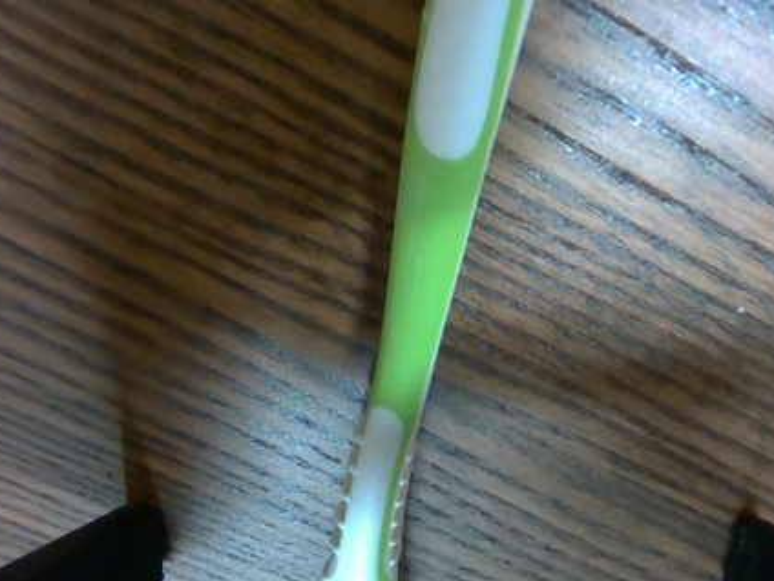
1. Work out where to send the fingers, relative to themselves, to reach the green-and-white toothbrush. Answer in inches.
0.2 in to the right, 2.9 in up and 0.1 in back.
